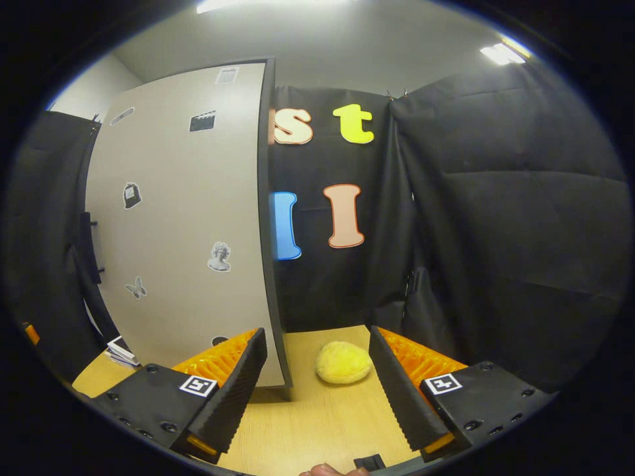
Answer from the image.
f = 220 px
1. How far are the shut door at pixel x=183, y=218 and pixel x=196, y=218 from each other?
24 mm
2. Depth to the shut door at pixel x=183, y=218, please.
298 mm
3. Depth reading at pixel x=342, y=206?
917 mm
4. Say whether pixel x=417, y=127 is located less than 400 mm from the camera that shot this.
Nope
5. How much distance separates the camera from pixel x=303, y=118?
839 mm
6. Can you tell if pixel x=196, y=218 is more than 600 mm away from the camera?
Nope
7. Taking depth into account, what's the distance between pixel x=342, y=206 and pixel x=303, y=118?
516 mm
